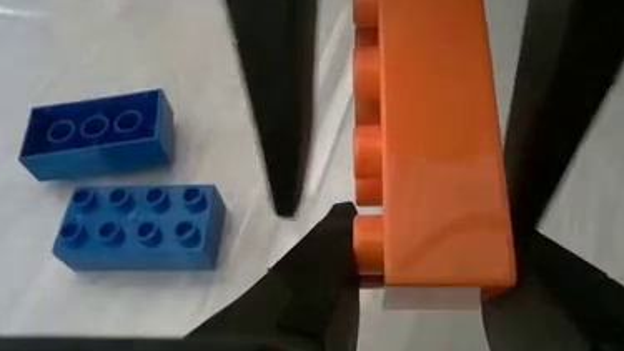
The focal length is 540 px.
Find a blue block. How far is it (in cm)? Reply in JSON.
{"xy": [92, 137], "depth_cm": 25.1}
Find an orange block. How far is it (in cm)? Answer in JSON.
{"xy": [430, 165], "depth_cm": 8.5}
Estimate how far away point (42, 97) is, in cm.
30.0
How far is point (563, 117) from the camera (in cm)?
9.7
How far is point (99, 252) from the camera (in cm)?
21.7
